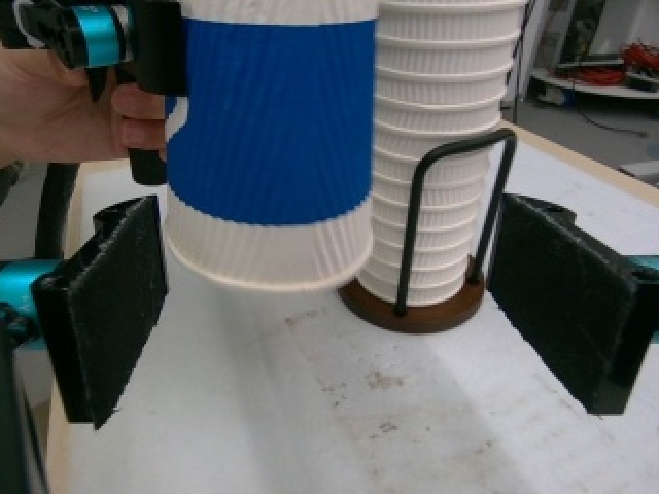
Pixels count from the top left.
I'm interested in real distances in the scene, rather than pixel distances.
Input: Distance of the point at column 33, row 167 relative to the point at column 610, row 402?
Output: 238.0 centimetres
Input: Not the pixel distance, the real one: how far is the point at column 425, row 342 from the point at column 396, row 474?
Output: 9.2 centimetres
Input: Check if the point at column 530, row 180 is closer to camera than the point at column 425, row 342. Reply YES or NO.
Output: NO
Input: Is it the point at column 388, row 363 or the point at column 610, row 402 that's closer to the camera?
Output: the point at column 610, row 402
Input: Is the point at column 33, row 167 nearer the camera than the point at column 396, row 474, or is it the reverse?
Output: the point at column 396, row 474
